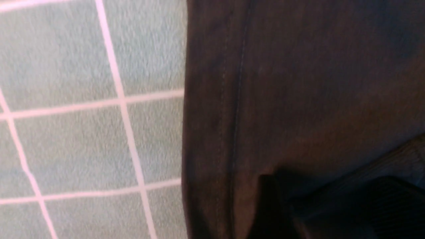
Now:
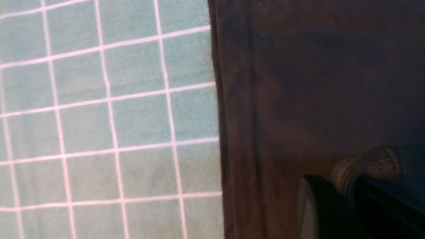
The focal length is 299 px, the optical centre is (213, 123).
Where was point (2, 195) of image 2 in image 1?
out of view
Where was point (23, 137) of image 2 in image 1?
out of view
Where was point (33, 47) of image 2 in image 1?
out of view
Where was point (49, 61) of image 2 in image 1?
out of view
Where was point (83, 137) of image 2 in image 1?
out of view
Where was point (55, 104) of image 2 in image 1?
out of view
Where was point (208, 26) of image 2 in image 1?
out of view
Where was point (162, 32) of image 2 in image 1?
out of view
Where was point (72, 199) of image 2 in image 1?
out of view
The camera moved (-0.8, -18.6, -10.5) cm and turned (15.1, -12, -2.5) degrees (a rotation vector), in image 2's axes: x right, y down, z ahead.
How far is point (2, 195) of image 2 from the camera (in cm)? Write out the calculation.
Match in image 1: out of view, so can't triangulate
Depth ≈ 25.5 cm
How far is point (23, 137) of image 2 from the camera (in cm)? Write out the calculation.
Match in image 1: out of view, so can't triangulate
Depth ≈ 24.6 cm
